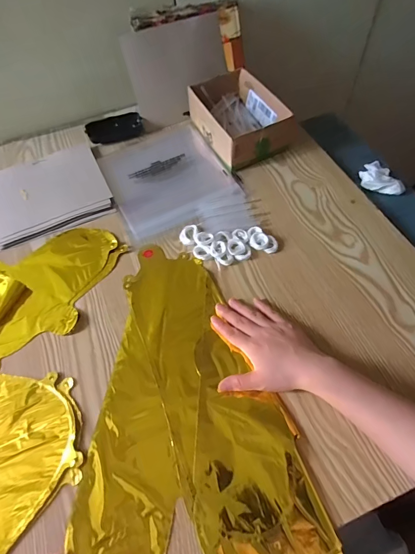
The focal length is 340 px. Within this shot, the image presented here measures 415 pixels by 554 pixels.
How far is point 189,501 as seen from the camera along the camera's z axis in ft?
1.19

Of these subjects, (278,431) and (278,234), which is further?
(278,234)

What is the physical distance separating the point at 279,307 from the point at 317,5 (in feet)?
2.48

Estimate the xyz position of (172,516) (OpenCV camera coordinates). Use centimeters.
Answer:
(-3.7, 25.3, 35.8)

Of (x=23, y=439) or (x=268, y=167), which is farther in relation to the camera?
(x=268, y=167)

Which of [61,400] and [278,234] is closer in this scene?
[61,400]

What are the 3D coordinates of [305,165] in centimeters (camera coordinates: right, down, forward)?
(18.0, -20.5, 62.2)

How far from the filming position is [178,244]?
0.54m

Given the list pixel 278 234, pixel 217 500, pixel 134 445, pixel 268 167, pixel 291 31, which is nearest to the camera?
pixel 217 500

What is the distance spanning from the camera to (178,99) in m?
0.70

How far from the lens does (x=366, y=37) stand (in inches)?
32.92

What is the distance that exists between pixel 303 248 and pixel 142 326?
10.73 inches

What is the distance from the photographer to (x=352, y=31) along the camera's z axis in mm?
831

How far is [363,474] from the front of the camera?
1.200 feet

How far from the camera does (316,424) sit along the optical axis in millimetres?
395

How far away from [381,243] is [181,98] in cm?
48.7

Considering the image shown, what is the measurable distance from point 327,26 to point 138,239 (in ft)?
2.41

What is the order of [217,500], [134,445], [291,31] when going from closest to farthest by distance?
[217,500] < [134,445] < [291,31]

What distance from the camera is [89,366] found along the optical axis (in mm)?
450

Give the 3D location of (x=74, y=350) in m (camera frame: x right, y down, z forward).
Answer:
(-0.181, 0.100, 0.464)

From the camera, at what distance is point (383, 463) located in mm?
368

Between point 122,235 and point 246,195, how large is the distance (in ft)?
0.73

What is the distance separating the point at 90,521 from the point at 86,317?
0.24 m
